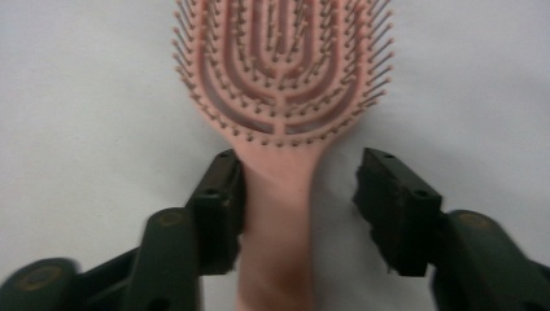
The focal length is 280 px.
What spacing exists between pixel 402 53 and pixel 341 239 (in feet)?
0.259

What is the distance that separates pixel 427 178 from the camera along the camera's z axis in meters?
0.113

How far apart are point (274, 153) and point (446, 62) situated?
87 millimetres

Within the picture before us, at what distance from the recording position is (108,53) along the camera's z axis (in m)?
0.110

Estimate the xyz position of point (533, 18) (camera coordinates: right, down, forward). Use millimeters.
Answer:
(108, -57, 118)

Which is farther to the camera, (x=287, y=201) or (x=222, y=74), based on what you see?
(x=222, y=74)

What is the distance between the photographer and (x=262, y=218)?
7.9cm

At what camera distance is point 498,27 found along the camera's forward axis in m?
0.117

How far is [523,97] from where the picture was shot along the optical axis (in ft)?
0.381

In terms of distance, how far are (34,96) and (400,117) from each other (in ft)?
0.470

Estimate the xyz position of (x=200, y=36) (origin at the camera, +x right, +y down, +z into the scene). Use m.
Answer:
(-0.026, -0.041, 0.098)

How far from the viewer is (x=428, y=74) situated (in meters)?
0.115

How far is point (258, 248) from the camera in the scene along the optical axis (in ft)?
0.257

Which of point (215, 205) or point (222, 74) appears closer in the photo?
point (215, 205)

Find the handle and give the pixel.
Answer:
[279,214]

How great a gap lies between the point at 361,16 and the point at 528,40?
0.274 feet

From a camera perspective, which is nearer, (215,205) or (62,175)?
(215,205)

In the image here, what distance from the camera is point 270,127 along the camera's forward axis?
8.8 centimetres
